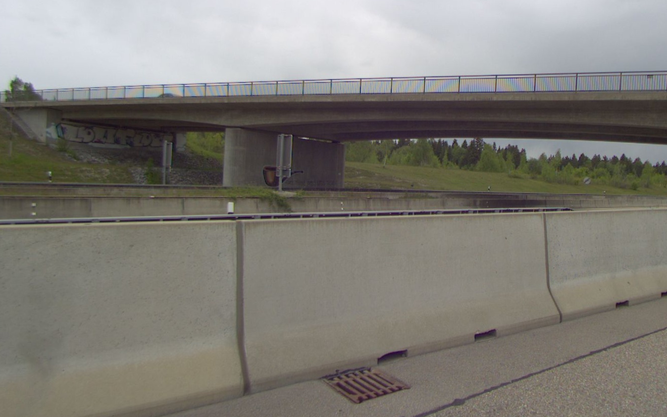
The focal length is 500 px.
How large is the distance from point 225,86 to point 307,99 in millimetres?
8583

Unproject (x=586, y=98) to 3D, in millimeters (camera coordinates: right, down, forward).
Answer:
(15367, -6441, 28359)

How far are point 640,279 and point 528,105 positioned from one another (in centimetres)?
2788

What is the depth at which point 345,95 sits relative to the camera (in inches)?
1572

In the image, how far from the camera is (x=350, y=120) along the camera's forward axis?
3958 centimetres

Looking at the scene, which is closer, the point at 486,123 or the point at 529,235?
the point at 529,235

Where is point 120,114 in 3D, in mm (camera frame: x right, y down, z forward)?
(-21003, -9093, 52312)

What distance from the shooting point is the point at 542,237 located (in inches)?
211

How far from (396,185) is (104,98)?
32.7 m

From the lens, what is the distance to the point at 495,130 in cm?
4255

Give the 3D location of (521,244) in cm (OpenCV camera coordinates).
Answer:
(203, 38, 519)

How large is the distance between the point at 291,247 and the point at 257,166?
42.6 m

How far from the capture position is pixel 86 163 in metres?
49.0

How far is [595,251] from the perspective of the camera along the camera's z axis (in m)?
5.84

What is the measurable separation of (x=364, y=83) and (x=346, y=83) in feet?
5.22

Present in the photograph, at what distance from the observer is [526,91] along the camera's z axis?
3024cm

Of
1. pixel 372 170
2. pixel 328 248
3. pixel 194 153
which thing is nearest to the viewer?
pixel 328 248

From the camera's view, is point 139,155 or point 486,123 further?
point 139,155

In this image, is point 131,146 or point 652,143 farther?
point 131,146

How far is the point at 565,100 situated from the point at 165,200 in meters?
23.2

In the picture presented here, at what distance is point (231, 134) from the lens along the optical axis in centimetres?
4435

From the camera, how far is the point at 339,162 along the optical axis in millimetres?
51579

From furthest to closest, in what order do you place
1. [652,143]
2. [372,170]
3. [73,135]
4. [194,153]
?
[372,170] → [194,153] → [73,135] → [652,143]
